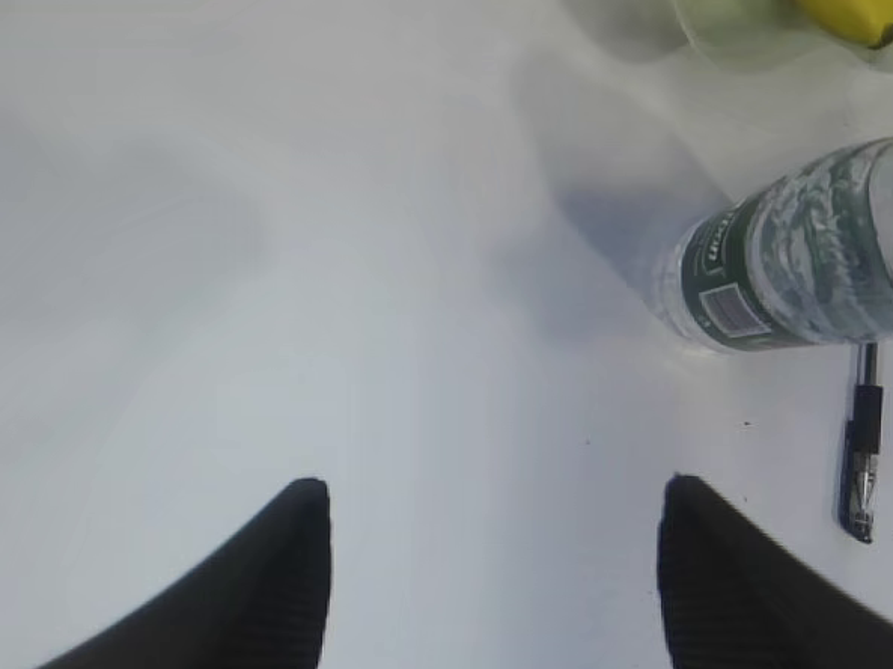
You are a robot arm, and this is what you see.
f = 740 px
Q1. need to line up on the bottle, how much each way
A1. 98 mm right; 20 mm up.

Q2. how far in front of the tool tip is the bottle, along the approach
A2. 101 mm.

